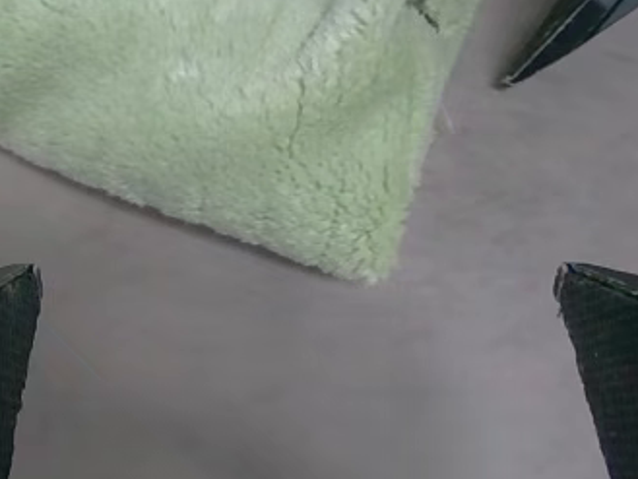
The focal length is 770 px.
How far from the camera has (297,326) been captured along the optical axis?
0.157 metres

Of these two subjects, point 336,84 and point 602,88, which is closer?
point 336,84

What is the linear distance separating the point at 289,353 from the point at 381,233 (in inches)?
1.31

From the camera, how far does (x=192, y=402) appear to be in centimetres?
14.3

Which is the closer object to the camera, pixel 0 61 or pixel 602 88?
pixel 0 61

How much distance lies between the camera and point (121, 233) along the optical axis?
15.9 cm

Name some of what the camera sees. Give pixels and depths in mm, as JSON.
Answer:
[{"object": "towel", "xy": [189, 53], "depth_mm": 153}]

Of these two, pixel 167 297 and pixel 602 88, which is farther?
pixel 602 88

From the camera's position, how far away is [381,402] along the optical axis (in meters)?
0.152

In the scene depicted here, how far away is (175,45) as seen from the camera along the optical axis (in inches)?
6.05

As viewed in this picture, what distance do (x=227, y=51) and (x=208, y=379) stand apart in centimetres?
6.6

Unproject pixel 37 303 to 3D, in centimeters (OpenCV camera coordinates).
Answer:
(-3.9, 0.9, 10.2)

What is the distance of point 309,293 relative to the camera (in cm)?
16.1

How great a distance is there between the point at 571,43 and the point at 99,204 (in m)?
0.124

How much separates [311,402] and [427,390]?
24 mm

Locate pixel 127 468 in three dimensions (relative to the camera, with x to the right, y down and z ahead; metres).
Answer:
(-0.034, 0.040, 0.131)

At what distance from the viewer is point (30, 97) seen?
158 mm

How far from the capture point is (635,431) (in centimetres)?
8.9
